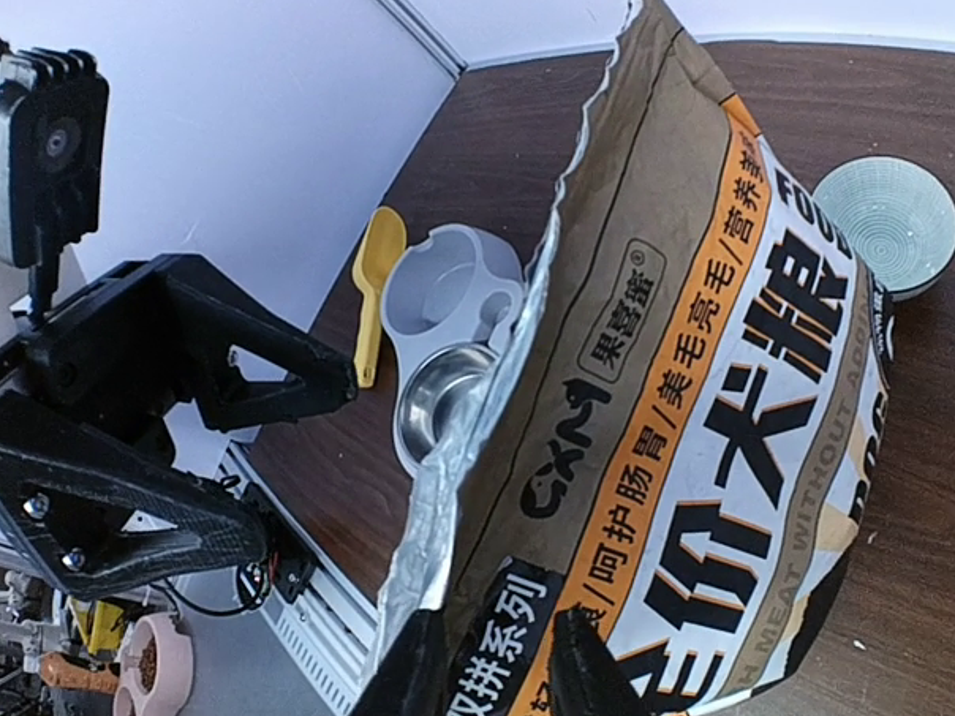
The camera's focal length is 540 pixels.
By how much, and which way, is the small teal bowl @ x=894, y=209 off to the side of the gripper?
Right: 284 millimetres

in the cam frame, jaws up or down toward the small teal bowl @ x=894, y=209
Up

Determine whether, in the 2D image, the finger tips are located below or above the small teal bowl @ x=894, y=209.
Below

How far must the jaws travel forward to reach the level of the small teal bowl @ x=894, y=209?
248 millimetres

